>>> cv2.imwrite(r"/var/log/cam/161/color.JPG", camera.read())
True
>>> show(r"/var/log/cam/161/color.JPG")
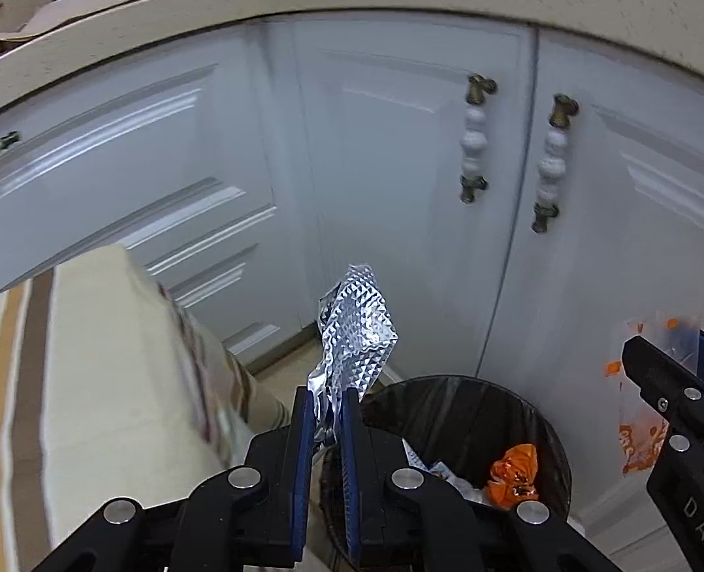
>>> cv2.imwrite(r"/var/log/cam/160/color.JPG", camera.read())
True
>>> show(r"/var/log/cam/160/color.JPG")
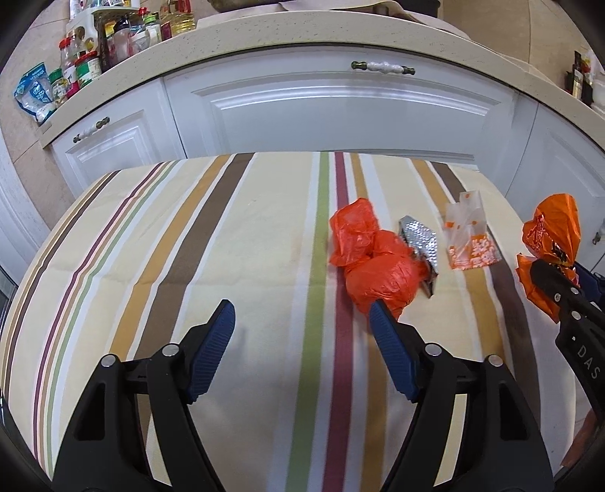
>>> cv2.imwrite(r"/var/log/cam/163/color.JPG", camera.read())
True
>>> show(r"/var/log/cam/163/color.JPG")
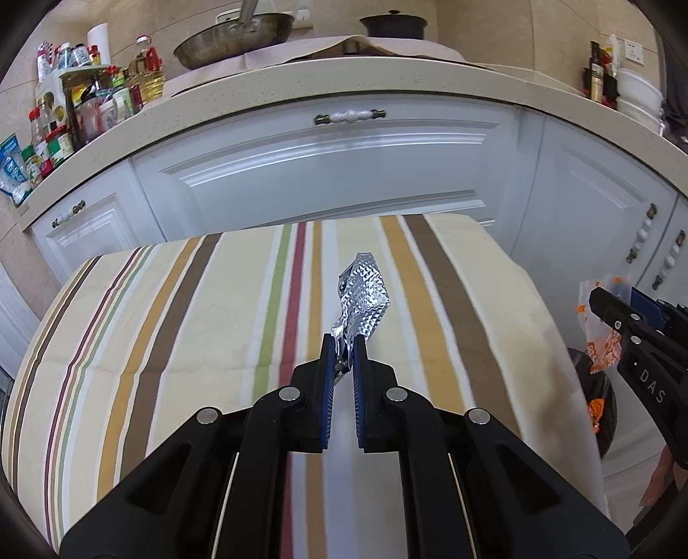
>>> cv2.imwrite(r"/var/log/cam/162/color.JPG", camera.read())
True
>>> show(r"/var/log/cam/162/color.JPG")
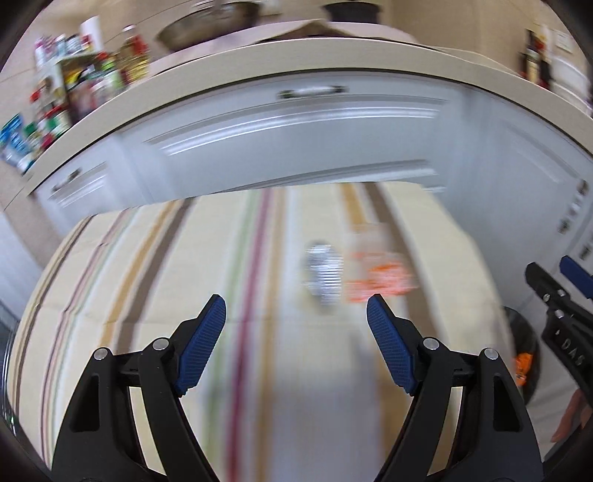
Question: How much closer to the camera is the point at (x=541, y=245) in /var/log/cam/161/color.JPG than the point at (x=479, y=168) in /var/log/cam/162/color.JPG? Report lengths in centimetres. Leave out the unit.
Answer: 9.4

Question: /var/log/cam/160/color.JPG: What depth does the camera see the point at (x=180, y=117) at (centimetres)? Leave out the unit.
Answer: 35.4

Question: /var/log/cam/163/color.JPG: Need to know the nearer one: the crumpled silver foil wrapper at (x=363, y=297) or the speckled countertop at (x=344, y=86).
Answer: crumpled silver foil wrapper

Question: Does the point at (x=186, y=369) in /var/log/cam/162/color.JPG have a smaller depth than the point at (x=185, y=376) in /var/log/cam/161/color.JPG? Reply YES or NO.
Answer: YES.

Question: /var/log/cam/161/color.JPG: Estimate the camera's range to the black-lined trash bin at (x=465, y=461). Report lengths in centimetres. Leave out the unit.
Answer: 46.9

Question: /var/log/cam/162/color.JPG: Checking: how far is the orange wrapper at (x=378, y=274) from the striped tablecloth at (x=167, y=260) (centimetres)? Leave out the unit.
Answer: 24.2

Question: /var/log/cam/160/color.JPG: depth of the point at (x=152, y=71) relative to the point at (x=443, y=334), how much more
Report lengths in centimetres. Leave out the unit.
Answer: 12.3

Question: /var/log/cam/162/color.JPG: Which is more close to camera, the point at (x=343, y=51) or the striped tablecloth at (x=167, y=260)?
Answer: striped tablecloth at (x=167, y=260)

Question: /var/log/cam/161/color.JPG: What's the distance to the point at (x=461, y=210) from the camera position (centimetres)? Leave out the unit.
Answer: 40.1

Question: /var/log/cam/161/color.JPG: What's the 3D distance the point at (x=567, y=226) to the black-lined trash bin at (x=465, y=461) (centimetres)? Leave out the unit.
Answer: 32.0

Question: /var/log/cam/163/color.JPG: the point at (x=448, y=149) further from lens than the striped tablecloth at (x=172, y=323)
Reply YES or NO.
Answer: YES.

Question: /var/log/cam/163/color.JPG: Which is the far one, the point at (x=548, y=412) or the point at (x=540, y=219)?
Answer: point at (x=540, y=219)

